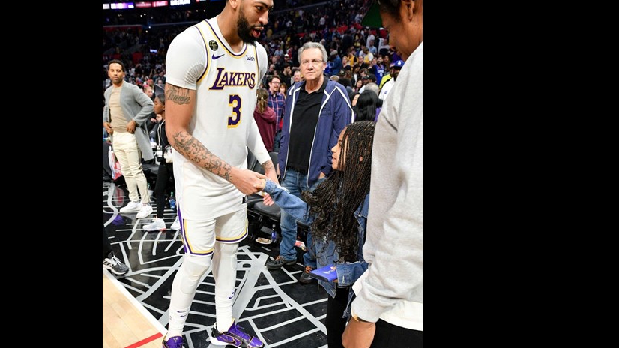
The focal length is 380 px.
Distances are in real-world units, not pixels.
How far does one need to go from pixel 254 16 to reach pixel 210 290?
222cm

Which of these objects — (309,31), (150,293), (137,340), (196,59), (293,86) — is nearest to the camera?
(196,59)

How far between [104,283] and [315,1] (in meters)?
24.7

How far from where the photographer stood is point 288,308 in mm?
2948

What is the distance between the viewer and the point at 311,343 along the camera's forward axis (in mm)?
2535

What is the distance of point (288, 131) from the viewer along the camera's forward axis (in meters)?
3.73

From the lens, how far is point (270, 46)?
20.7m

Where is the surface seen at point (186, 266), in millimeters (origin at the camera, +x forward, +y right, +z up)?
(2074, -698, -530)

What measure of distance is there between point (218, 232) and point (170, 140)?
2.12ft

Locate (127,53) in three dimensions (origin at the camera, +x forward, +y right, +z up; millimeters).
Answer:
(27102, -13491, 8990)

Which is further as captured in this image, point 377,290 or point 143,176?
point 143,176

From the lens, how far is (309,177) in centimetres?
356

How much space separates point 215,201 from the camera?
208cm

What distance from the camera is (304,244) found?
3.88 meters

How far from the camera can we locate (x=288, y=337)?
257 centimetres

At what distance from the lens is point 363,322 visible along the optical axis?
1.07 m

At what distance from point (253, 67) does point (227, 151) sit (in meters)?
0.49

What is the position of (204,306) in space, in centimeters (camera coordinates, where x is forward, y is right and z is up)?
(288, -83, -105)

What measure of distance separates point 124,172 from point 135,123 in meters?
0.78

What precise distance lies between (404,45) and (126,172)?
15.1ft

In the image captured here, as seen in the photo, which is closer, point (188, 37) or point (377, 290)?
point (377, 290)

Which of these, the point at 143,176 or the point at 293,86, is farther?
the point at 143,176

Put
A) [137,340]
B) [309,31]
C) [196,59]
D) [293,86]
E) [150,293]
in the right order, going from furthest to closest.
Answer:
[309,31] → [293,86] → [150,293] → [137,340] → [196,59]
